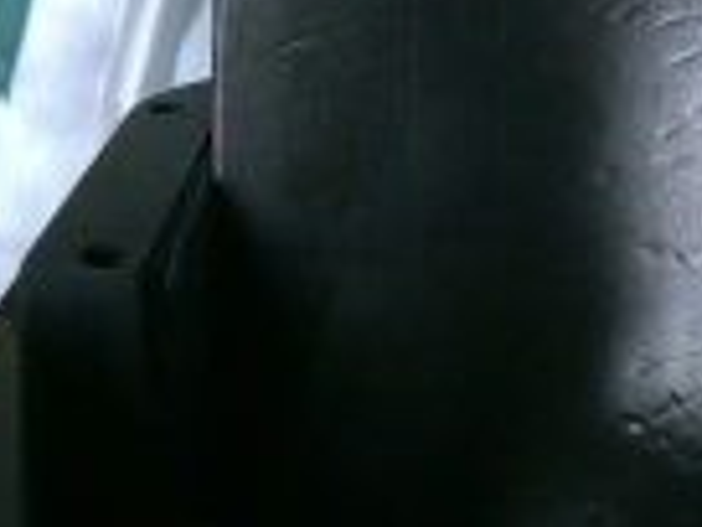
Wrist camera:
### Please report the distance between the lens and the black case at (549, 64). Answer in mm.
89

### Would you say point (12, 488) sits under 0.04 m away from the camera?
No

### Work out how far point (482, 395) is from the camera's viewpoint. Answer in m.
0.088

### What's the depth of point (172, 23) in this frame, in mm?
201

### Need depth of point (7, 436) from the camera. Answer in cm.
6.9

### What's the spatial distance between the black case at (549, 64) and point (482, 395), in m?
0.027

